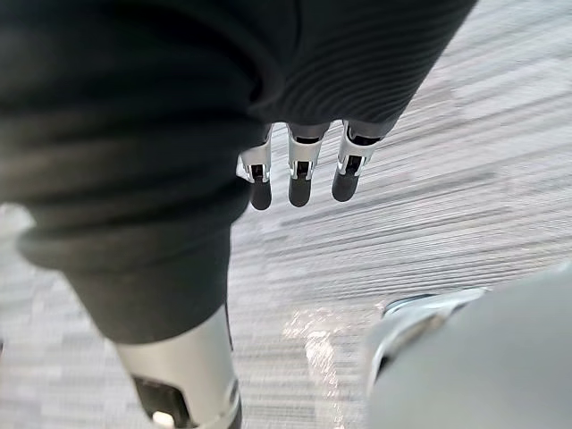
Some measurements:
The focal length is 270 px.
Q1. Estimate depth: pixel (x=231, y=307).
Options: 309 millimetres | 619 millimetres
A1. 619 millimetres

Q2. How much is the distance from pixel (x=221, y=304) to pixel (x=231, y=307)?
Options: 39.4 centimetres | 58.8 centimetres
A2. 58.8 centimetres

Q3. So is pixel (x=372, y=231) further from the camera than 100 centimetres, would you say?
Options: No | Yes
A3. No

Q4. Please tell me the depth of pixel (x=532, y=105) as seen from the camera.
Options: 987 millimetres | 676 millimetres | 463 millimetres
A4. 463 millimetres

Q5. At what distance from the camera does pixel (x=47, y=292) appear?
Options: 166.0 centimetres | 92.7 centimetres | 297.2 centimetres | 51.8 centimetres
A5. 92.7 centimetres

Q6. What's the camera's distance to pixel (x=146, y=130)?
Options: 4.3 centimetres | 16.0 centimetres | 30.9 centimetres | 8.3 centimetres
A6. 4.3 centimetres

